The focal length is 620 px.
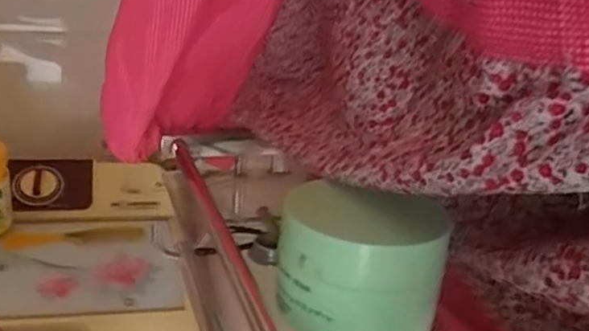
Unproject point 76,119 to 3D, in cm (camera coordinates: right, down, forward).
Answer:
(-51.5, -10.9, 143.7)

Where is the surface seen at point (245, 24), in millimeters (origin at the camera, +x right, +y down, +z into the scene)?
(-36, -101, 446)

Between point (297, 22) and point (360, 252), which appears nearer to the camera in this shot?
point (360, 252)

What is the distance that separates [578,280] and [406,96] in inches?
5.88

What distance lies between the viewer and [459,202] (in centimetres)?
33.1

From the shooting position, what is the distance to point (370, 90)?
353mm

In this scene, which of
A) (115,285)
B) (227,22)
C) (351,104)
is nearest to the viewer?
(351,104)

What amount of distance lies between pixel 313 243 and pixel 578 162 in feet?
0.436

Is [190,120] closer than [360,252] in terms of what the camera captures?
No

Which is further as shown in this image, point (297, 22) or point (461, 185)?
point (297, 22)

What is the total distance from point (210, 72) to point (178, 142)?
0.061m

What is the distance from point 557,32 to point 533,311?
149mm

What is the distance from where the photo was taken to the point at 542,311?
0.964 ft

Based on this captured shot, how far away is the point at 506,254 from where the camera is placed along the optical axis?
0.853ft

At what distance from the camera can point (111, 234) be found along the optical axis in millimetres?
949

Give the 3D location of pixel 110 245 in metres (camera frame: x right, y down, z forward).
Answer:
(-0.275, 0.119, 0.908)

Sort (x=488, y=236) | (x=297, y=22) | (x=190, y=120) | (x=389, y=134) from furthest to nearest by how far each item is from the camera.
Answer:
(x=297, y=22) > (x=190, y=120) > (x=389, y=134) > (x=488, y=236)

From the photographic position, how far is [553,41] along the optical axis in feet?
0.680

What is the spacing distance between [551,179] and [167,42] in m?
0.280

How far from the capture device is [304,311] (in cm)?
31.4

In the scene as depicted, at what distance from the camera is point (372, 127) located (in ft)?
1.132

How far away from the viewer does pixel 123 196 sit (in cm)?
105.6
